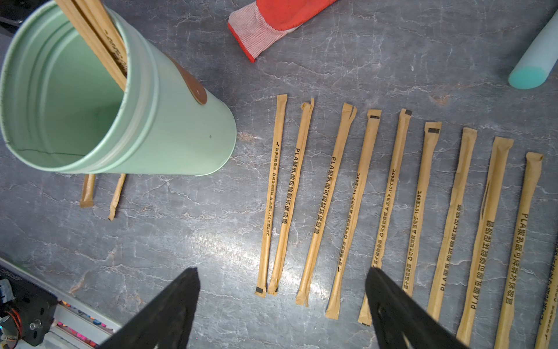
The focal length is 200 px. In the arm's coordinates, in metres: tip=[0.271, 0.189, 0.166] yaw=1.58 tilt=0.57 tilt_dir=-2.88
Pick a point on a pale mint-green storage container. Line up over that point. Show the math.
Pale mint-green storage container: pixel (76, 126)
Going straight down, the gripper lands at: (300, 224)
Gap right in the picture: about -0.170 m
Gap up in the picture: about 0.087 m
Picture right, in the arm's axes = (cos(yaw), sin(yaw)) = (cos(1.58), sin(1.58)) = (-0.009, 1.000)
Picture up, in the arm's axes = (-sin(yaw), cos(yaw)) = (-1.000, -0.009)
Move = gap right * picture right + gap up * picture up = -0.170 * (-0.009, 1.000) + 0.087 * (-1.000, -0.009) = (-0.085, -0.171) m
New position = tip + move = (0.271, 0.189) + (-0.085, -0.171) = (0.186, 0.018) m
Length of the move = sqrt((-0.085)^2 + (-0.171)^2) = 0.191 m
Lined up to begin with (within 0.02 m)? 0.191 >= 0.02, so no
